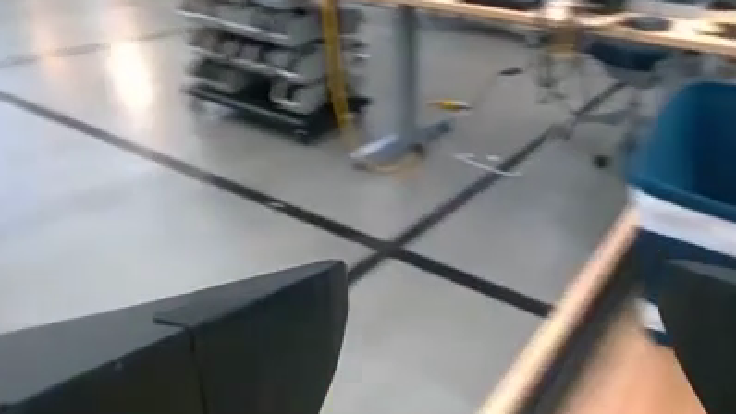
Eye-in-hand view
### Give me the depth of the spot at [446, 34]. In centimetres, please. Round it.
Around 458 cm.

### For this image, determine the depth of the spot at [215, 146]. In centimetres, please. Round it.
Its depth is about 302 cm.

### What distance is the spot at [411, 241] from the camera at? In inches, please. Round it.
Close to 86 in.

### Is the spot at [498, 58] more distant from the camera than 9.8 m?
no

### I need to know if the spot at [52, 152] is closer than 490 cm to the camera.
yes

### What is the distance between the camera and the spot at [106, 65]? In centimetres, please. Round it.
The camera is 430 cm from the spot at [106, 65].

